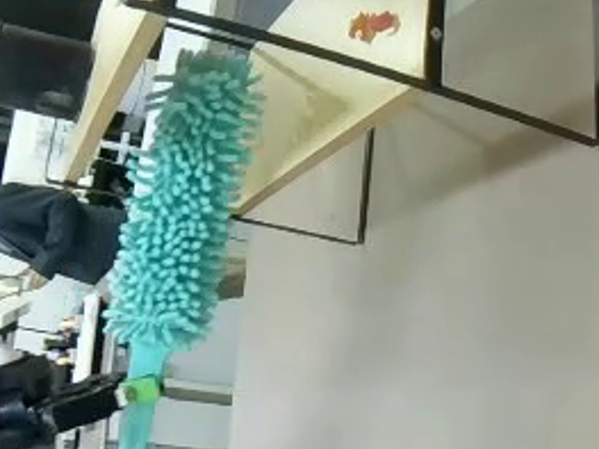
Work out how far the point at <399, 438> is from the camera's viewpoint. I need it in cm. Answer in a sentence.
The image puts the point at <399, 438> at a depth of 83.3 cm.
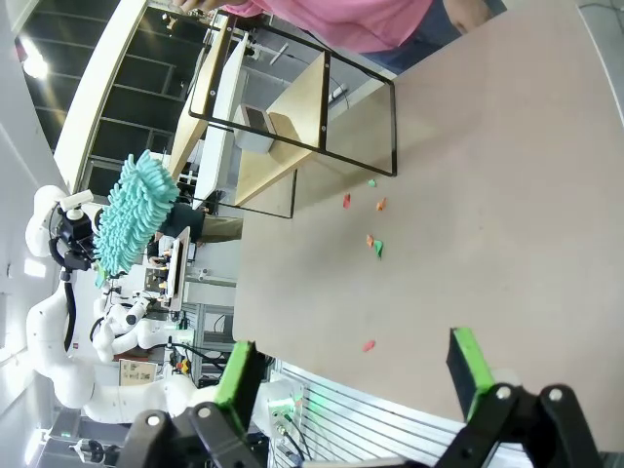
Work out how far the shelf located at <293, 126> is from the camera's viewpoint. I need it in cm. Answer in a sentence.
The image puts the shelf located at <293, 126> at a depth of 60.2 cm.
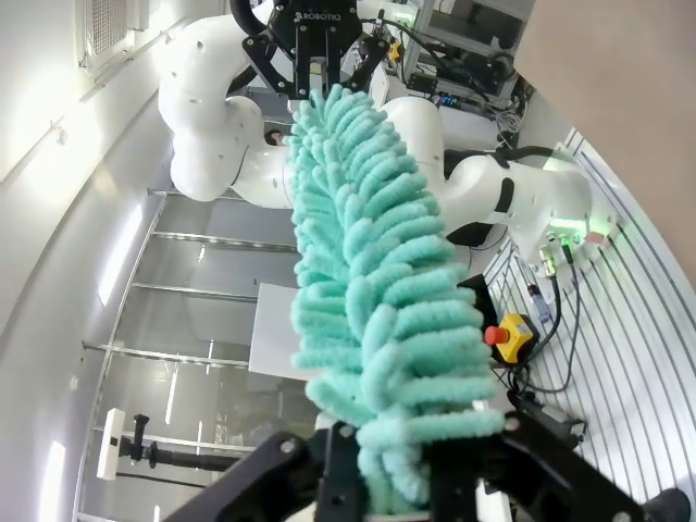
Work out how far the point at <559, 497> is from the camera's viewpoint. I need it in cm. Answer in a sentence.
The image puts the point at <559, 497> at a depth of 7.2 cm.
